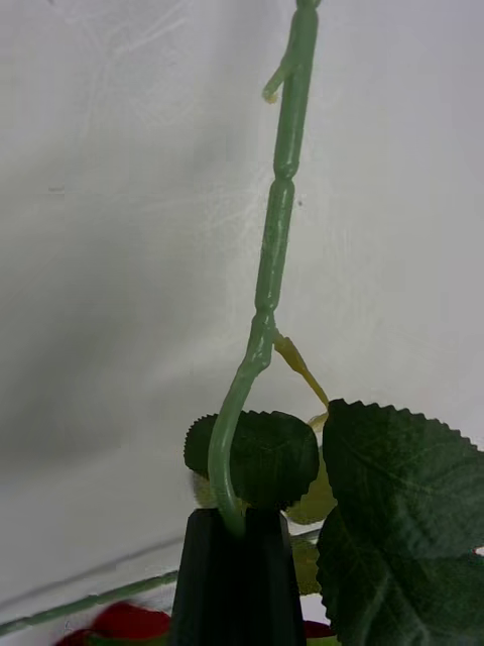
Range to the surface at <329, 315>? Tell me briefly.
Looks like 181 mm.

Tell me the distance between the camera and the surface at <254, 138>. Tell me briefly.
About 129 mm.

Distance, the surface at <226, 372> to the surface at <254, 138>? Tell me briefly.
Looks like 95 mm.

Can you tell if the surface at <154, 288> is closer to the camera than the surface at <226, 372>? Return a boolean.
True

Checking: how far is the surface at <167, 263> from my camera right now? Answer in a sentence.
Its depth is about 140 mm.

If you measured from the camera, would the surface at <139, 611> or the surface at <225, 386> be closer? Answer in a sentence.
It's the surface at <225, 386>.

